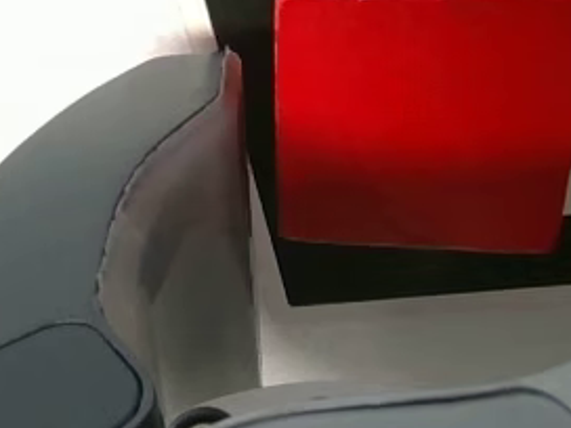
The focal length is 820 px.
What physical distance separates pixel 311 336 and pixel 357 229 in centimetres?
7.8

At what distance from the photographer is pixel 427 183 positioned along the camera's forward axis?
114 millimetres

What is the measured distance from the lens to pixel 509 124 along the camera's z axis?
0.109m

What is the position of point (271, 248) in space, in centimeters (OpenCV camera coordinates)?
(-0.3, 0.7, 17.8)

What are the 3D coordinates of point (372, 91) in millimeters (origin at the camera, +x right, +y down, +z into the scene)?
(11, -16, 109)

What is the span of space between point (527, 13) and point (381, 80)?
2.0cm

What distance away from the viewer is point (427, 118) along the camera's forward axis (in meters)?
0.110

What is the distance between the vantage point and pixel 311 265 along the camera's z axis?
7.07 inches

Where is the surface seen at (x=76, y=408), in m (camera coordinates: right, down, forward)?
(-0.018, 0.016, 0.069)

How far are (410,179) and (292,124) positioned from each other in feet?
0.058

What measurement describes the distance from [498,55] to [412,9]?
0.50 inches

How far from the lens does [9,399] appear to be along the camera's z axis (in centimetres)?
7.0

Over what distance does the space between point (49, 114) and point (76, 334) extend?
0.317 feet

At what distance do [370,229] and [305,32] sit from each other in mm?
30

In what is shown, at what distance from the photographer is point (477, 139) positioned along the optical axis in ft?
0.362

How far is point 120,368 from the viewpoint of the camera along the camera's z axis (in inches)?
2.85

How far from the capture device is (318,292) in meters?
0.184

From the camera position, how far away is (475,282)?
0.178 meters
